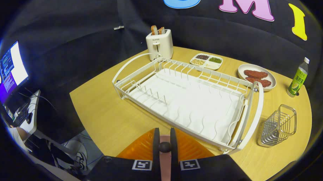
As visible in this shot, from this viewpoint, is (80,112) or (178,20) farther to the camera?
(178,20)

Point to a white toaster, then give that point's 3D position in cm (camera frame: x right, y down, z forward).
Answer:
(159,44), at (-1.3, -24.7, 50.4)

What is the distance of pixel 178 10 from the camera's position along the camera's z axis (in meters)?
0.58

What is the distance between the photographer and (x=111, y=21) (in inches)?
29.68

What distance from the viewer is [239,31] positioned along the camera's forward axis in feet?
1.51

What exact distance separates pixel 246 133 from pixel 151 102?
306 mm

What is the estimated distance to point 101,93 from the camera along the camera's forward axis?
449 mm

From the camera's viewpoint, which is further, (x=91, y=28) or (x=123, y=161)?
(x=91, y=28)

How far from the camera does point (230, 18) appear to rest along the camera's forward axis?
440 millimetres

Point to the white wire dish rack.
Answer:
(190,100)

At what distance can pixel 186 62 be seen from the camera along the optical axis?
1.846 ft

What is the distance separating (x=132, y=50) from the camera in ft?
3.17

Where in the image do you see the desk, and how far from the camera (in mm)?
(103,115), 350 mm

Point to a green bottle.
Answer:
(298, 77)

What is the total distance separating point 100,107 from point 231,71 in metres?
0.57

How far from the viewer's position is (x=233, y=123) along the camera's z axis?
9.89 inches

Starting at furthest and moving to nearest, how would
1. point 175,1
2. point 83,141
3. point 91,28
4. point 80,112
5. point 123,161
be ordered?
point 83,141
point 91,28
point 175,1
point 80,112
point 123,161

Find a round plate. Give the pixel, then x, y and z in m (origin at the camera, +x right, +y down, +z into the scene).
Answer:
(244, 68), at (0.393, -0.116, 0.442)

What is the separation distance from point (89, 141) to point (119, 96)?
127.5 centimetres

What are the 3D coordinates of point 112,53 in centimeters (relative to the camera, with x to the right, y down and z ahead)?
(-44.2, -36.6, 91.5)

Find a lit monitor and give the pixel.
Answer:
(11, 70)

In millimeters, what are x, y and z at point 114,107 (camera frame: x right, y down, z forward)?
(-163, 68, 377)

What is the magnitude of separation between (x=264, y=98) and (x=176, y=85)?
0.35m
